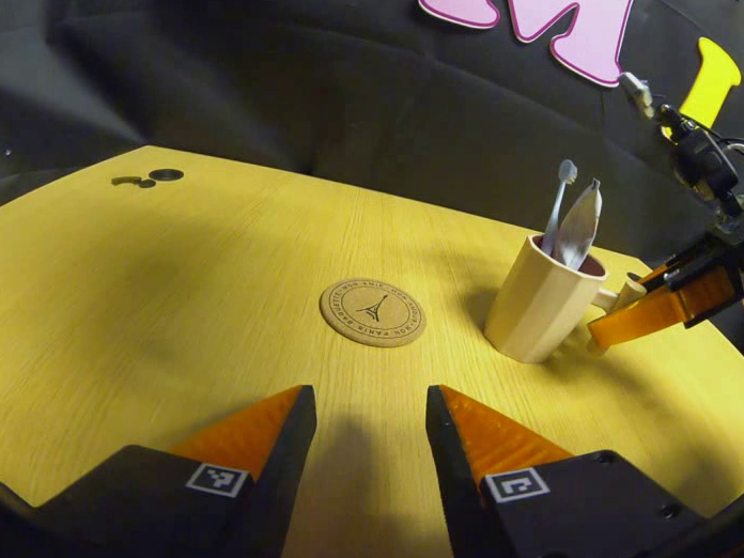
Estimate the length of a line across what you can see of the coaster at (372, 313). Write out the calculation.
Real span ≈ 9.2 cm
Opposite edges: (320, 297), (423, 328)
Span in pixels = √((423 - 320)² + (328 - 297)²) = 108 px
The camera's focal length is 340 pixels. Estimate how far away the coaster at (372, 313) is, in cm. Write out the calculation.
Distance = focal length × real span / span in pixels = 340 × 9.2 / 108 = 29.0 cm
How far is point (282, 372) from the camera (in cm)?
20.3
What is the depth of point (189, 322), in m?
0.22
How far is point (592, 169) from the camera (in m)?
0.53
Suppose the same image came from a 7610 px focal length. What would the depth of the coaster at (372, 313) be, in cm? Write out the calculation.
Distance = focal length × real span / span in pixels = 7610 × 9.2 / 108 = 648.3 cm
